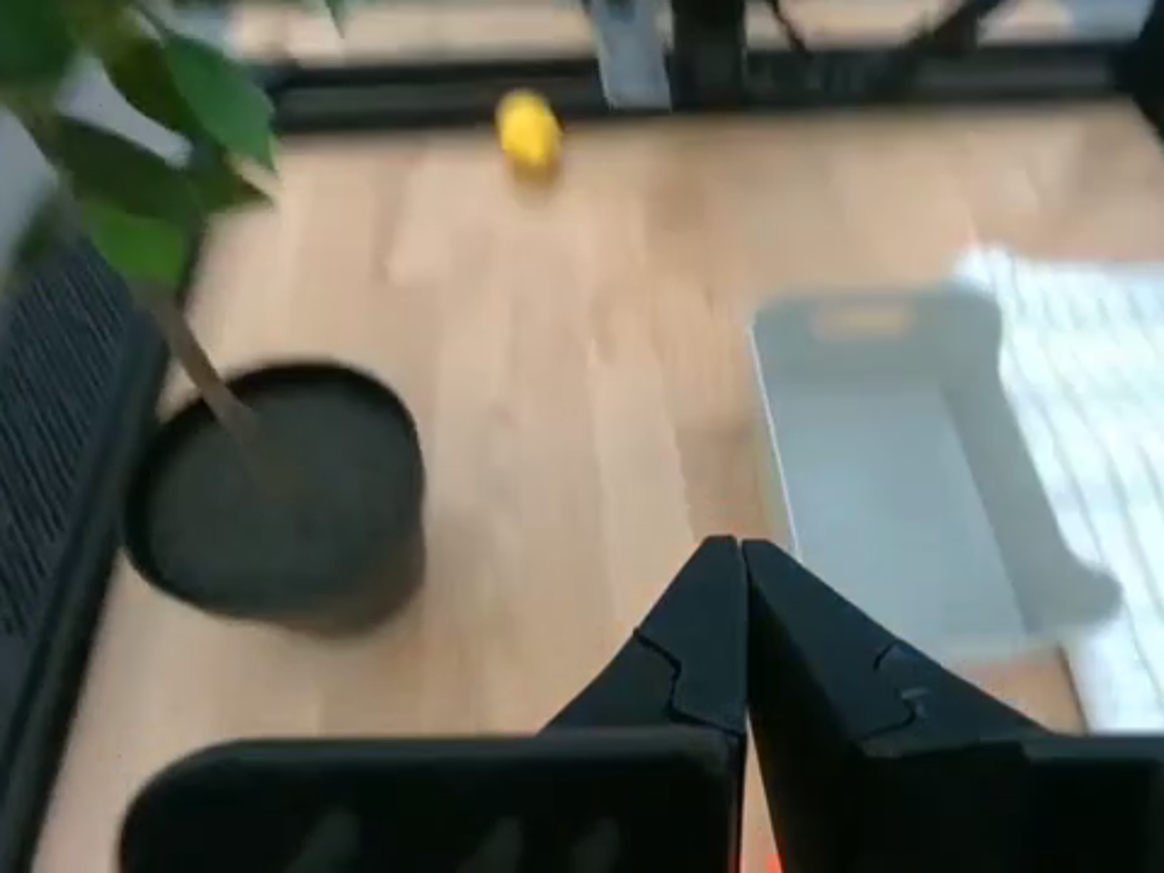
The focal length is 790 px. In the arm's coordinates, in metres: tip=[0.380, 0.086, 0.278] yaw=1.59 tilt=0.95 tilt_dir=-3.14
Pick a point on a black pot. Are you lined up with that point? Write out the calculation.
Black pot: pixel (294, 549)
Spot straight below the gripper: (686, 855)
Offset right in the picture ≈ -0.161 m
Offset up in the picture ≈ 0.098 m
Picture right, in the arm's axes = (cos(yaw), sin(yaw)) = (cos(1.59), sin(1.59)) = (-0.019, 1.000)
Picture up, in the arm's axes = (-sin(yaw), cos(yaw)) = (-1.000, -0.019)
Move = offset right · picture right + offset up · picture up = -0.161 · (-0.019, 1.000) + 0.098 · (-1.000, -0.019) = (-0.095, -0.163) m
New position = tip + move = (0.380, 0.086) + (-0.095, -0.163) = (0.285, -0.077) m
Length of the move = √((-0.095)² + (-0.163)²) = 0.189 m
Lined up (within 0.02 m)? 0.189 ≥ 0.02, so no
